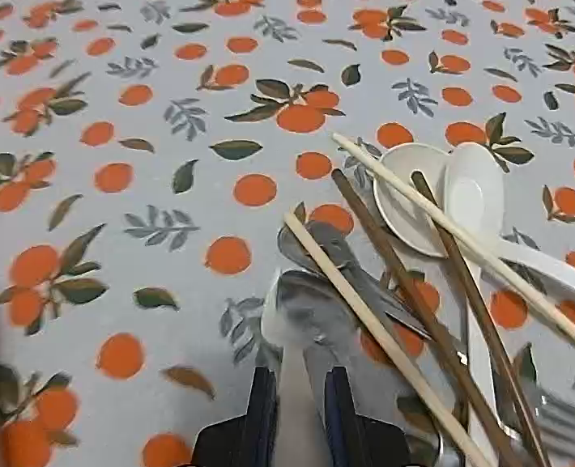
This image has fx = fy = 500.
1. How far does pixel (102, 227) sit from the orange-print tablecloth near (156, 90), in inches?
4.2
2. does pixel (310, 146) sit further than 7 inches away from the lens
yes
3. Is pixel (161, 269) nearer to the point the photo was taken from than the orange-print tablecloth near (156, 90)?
yes
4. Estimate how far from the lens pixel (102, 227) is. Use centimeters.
24.0
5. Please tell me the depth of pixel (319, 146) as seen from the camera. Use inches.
10.7
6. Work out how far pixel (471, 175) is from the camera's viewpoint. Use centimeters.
22.9
